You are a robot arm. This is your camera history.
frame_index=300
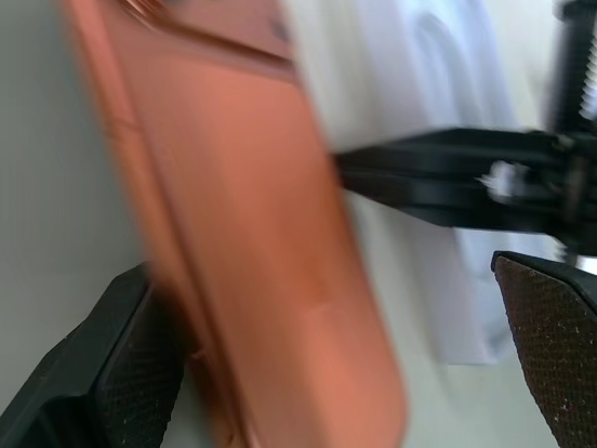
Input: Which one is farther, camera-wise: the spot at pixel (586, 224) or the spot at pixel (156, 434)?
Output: spot at pixel (586, 224)
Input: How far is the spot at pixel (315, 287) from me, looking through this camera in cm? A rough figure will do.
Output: 11
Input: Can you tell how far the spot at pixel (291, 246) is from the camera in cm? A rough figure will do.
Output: 11
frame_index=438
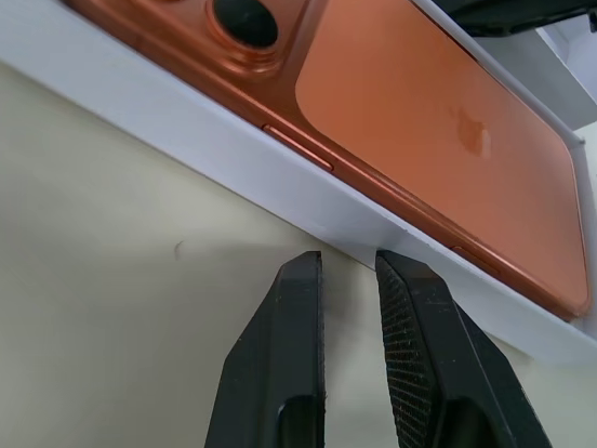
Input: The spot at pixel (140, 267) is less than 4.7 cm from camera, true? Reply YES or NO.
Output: NO
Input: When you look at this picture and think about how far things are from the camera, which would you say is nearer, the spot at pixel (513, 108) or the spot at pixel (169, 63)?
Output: spot at pixel (169, 63)
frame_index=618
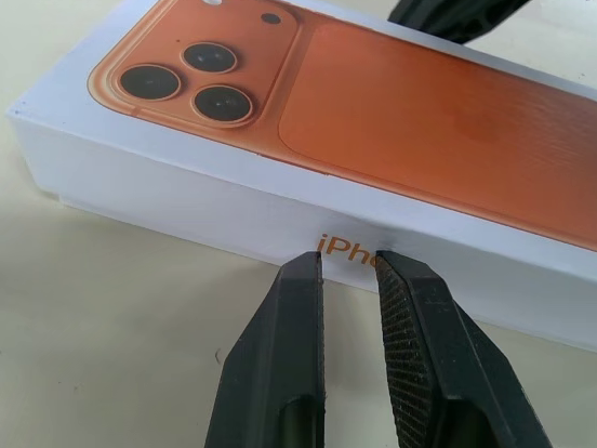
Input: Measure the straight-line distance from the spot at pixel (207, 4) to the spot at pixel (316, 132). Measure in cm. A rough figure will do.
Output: 7
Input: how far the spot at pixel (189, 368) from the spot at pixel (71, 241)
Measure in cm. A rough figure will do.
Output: 5
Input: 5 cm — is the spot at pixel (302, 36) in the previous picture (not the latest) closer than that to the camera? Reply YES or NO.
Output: NO
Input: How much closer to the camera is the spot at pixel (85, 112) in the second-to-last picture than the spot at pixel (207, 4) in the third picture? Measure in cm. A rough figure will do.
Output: 5
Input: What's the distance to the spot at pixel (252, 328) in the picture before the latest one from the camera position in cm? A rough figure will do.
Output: 7
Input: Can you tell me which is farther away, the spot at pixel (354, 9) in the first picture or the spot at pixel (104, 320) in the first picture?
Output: spot at pixel (354, 9) in the first picture
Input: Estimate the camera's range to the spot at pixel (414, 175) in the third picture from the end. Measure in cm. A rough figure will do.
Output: 14
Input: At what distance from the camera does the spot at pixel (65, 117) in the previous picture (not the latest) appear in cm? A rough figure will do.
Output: 9
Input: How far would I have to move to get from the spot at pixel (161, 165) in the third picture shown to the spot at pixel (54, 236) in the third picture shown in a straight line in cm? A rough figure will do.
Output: 4
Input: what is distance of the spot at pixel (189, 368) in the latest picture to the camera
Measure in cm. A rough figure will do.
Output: 10
